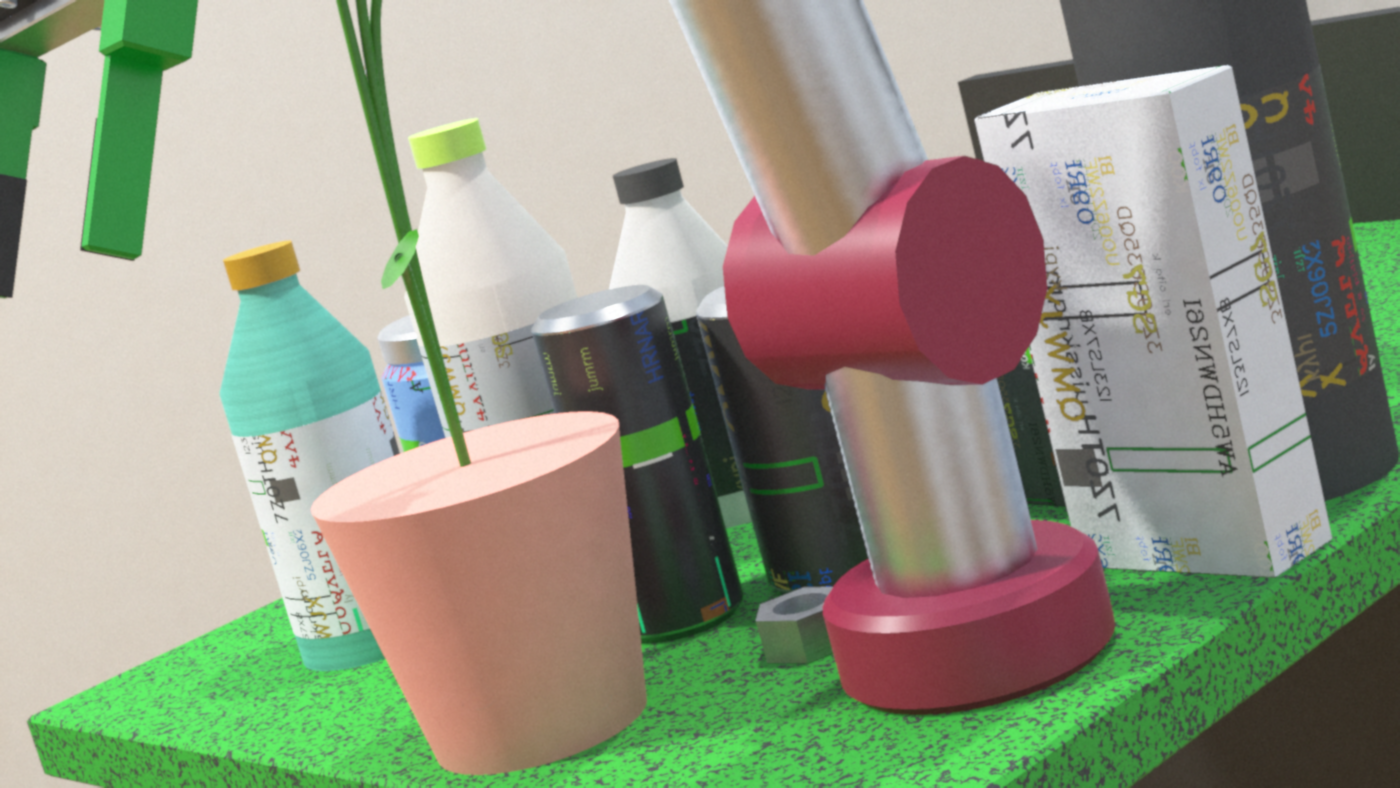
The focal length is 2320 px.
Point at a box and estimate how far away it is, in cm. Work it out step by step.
Pixel: (1163, 327)
Edge pixels: (1101, 84), (1205, 573)
Apparent size = sqrt((1205 - 1101)^2 + (573 - 84)^2) = 500 px
Real size ≈ 17.6 cm
Depth = focal length * real size / apparent size = 2320 * 17.6 / 500 = 81.7 cm
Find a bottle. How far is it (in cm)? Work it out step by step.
Pixel: (302, 441)
Edge pixels: (245, 476), (393, 431)
Apparent size = sqrt((393 - 245)^2 + (476 - 431)^2) = 155 px
Real size ≈ 6.5 cm
Depth = focal length * real size / apparent size = 2320 * 6.5 / 155 = 97.3 cm
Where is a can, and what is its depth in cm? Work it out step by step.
Pixel: (660, 451)
Edge pixels: (591, 294), (688, 636)
Apparent size = sqrt((688 - 591)^2 + (636 - 294)^2) = 355 px
Real size ≈ 13.8 cm
Depth = focal length * real size / apparent size = 2320 * 13.8 / 355 = 90.2 cm
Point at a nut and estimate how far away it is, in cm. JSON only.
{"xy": [795, 627], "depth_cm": 83.7}
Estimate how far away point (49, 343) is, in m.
3.583
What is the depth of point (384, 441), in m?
0.986
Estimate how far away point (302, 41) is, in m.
3.773
